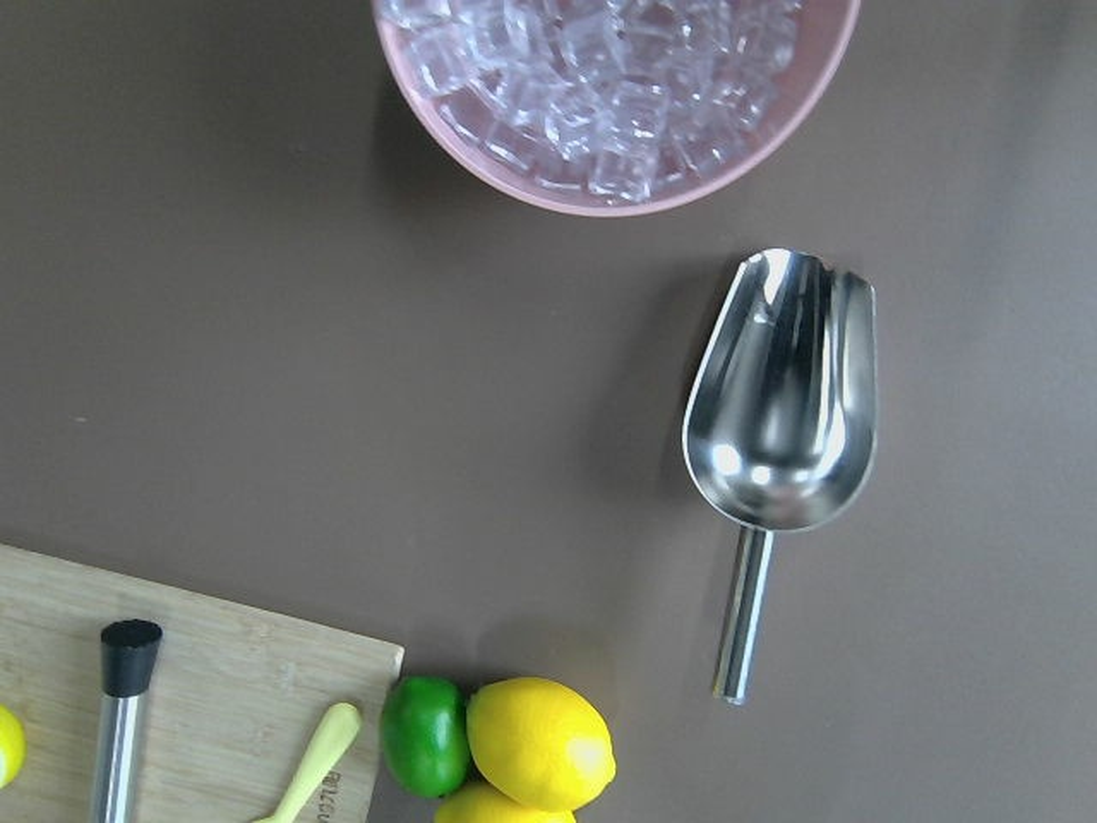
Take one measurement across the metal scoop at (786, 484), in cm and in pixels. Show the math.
Physical size ≈ 8.8 cm
Edge pixels: (684, 451), (845, 504)
Size in the image = sqrt((845 - 684)^2 + (504 - 451)^2) = 169 px
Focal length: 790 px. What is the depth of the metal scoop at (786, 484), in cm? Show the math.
Depth = focal length * physical size / size in the image = 790 * 8.8 / 169 = 41.1 cm
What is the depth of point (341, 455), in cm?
46.1
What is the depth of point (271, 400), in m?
0.457
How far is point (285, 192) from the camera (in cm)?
43.6
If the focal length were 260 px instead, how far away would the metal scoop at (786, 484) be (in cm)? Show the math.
Depth = focal length * physical size / size in the image = 260 * 8.8 / 169 = 13.5 cm
